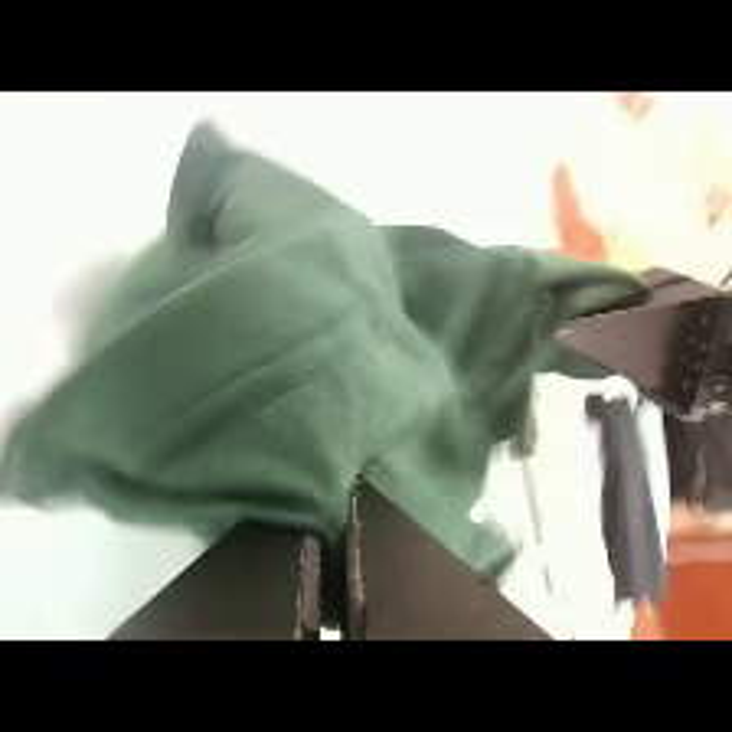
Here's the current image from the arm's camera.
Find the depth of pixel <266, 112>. approx. 22.3 inches
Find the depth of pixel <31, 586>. approx. 14.1 inches
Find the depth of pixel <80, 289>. approx. 16.2 inches
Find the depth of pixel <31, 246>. approx. 15.2 inches
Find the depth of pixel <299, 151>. approx. 23.5 inches
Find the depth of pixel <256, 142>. approx. 21.6 inches
